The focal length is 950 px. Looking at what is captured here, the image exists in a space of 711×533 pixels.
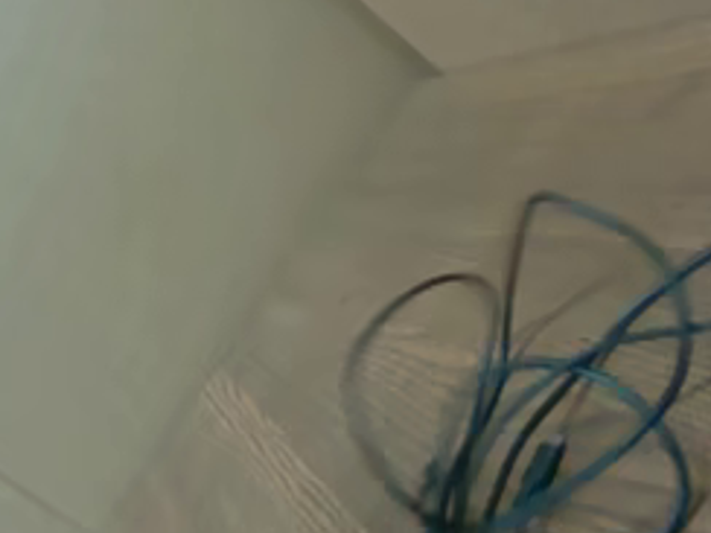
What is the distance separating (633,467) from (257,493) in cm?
36.8

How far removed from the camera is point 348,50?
1033 millimetres

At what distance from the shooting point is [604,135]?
2.020 feet

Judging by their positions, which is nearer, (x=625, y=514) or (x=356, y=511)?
(x=625, y=514)

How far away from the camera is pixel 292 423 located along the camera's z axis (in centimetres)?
73.8

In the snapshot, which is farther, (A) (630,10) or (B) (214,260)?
(B) (214,260)

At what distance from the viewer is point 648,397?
431 mm

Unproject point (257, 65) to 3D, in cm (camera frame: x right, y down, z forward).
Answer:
(-10.5, -21.3, 101.0)

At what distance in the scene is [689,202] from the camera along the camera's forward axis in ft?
1.637

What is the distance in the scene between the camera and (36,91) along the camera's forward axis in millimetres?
945

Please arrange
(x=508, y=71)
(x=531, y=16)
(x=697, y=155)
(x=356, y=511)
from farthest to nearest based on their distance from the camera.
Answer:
1. (x=508, y=71)
2. (x=531, y=16)
3. (x=356, y=511)
4. (x=697, y=155)

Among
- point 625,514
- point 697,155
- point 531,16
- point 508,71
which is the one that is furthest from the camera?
point 508,71

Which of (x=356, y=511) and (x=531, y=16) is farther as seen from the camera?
(x=531, y=16)

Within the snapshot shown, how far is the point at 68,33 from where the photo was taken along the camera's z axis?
3.119 feet

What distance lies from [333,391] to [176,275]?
0.348 meters

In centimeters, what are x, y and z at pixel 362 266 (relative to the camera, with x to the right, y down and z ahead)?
(0.5, 0.0, 82.6)

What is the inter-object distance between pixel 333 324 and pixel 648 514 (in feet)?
1.425

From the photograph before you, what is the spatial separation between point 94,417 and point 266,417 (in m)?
0.273

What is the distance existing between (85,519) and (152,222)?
1.056 feet

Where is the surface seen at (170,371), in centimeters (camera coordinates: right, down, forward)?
(-20.0, 11.3, 100.5)

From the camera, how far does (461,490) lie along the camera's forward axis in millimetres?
499

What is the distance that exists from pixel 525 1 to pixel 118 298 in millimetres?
508

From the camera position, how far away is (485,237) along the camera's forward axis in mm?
664
